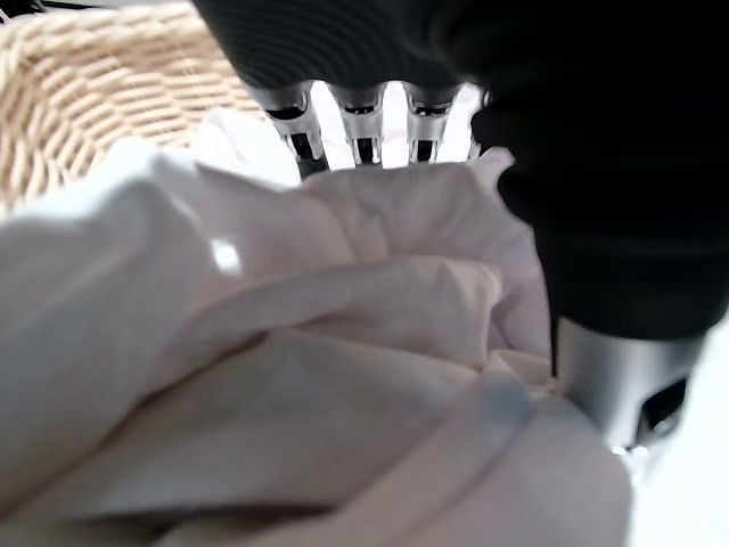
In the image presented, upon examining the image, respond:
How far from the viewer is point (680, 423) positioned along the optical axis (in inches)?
2.89

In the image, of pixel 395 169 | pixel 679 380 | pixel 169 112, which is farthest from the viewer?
pixel 169 112

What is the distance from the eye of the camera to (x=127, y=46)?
15.1cm

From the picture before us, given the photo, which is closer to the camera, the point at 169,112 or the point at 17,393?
the point at 17,393

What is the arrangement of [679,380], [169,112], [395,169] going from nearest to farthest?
[679,380]
[395,169]
[169,112]

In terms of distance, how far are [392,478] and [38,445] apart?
0.077 m

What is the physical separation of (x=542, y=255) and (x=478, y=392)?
39mm

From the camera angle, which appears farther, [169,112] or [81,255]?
[169,112]

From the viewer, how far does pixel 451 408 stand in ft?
0.280

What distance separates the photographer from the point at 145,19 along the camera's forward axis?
14.9cm

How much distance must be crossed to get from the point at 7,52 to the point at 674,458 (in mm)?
278

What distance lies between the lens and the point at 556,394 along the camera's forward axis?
0.274 ft

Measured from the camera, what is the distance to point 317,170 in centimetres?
13.4

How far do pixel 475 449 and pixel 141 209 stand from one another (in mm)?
99

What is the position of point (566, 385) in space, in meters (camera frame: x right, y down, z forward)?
(0.042, 0.020, 0.078)

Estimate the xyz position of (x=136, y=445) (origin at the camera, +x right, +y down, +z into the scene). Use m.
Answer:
(-0.053, 0.034, 0.081)

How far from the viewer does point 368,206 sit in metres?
0.111

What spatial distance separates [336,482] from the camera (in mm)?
78

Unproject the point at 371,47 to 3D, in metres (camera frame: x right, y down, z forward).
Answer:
(0.000, -0.048, 0.069)

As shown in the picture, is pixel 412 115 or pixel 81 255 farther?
pixel 412 115

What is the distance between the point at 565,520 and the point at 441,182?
0.090 m

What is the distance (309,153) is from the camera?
5.00 inches
